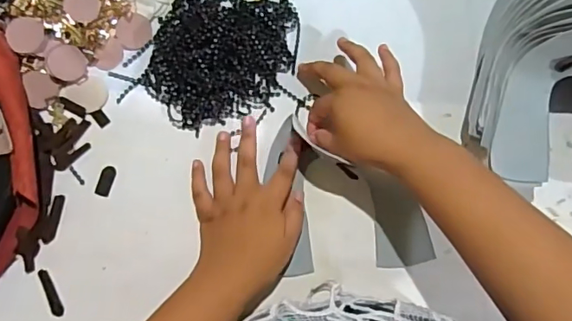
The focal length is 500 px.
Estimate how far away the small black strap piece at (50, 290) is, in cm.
43.9
